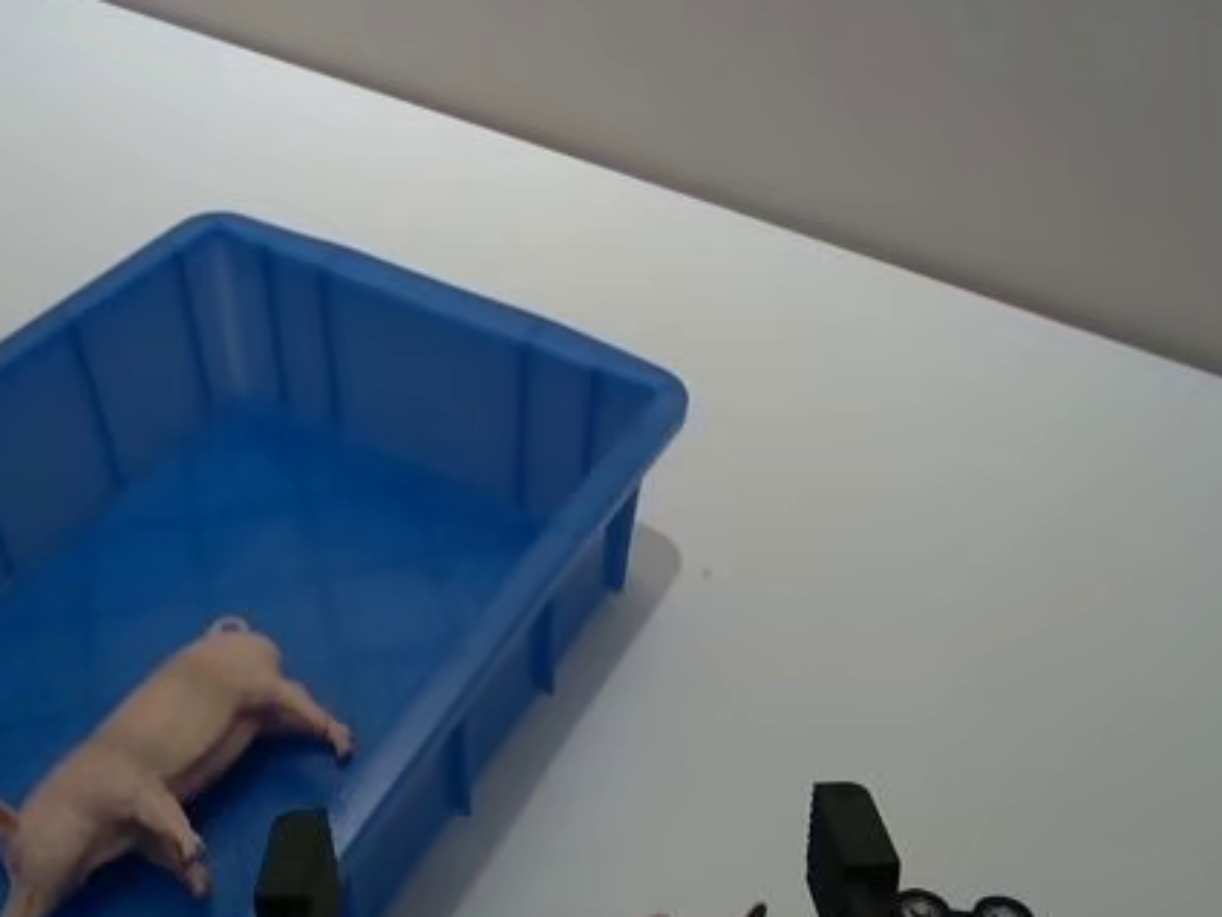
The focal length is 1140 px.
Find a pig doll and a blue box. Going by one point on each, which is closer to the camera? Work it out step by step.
Pig doll: pixel (177, 733), depth: about 28.0 cm
Blue box: pixel (278, 431), depth: about 40.0 cm
Depths: 28.0 < 40.0
Closer to the camera: pig doll
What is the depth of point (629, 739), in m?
0.323
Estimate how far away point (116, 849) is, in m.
0.270
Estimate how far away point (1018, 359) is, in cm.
46.1
